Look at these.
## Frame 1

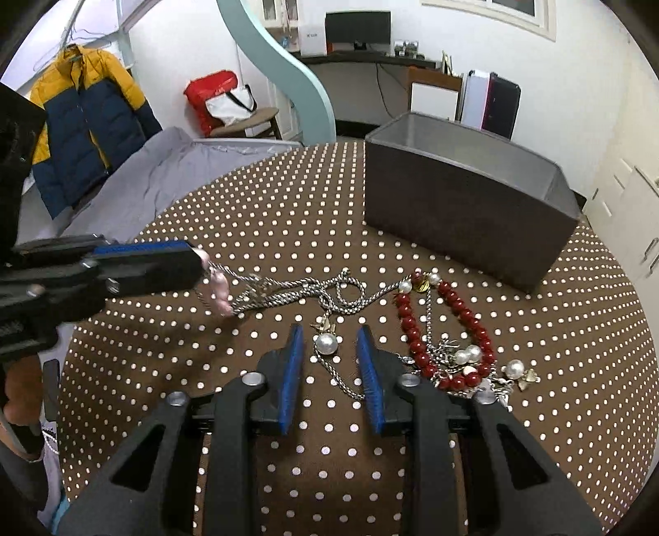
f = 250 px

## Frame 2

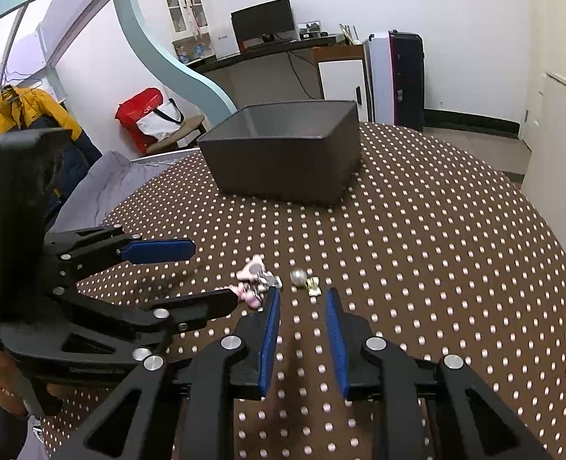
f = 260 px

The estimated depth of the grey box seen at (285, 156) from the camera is 20.1 centimetres.
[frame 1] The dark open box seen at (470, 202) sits 12.7 centimetres from the camera.
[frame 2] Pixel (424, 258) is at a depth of 15.8 centimetres.
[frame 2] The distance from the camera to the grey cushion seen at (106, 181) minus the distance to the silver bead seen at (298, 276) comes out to 79.6 centimetres.
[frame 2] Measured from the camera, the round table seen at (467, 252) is 15.0 centimetres away.
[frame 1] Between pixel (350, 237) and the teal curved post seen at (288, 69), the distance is 64.7 centimetres.
